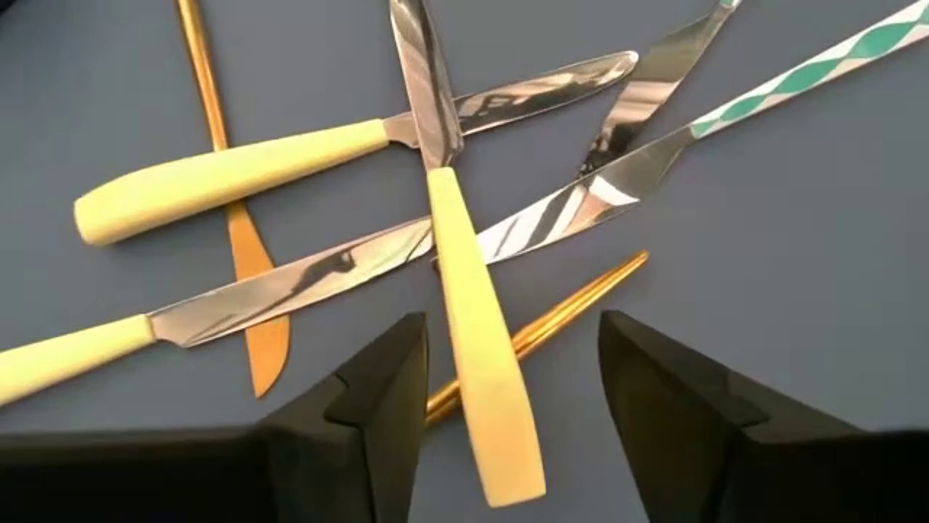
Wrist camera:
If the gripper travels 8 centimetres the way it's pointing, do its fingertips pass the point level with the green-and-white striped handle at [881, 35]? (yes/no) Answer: No
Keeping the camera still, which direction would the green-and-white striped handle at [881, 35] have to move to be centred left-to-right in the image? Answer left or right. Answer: left
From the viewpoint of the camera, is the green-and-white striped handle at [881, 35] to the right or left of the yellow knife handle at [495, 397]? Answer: right
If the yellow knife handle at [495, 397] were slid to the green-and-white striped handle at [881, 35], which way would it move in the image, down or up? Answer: up
